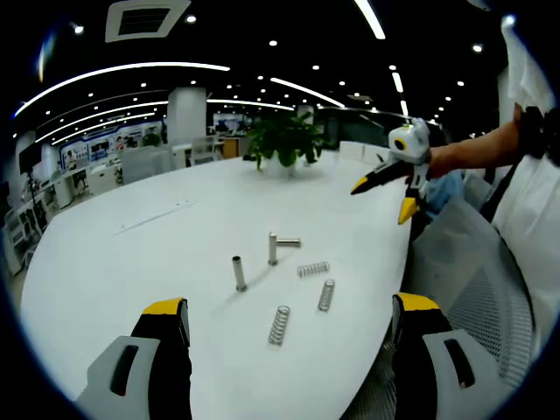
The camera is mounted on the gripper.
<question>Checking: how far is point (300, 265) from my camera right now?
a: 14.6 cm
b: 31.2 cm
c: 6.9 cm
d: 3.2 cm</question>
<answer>b</answer>
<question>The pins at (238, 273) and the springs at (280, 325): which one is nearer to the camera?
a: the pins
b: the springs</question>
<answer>b</answer>
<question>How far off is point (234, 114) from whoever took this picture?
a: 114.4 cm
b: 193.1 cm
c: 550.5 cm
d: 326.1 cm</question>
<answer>c</answer>
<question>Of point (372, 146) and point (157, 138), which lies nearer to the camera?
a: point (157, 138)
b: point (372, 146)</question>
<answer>b</answer>
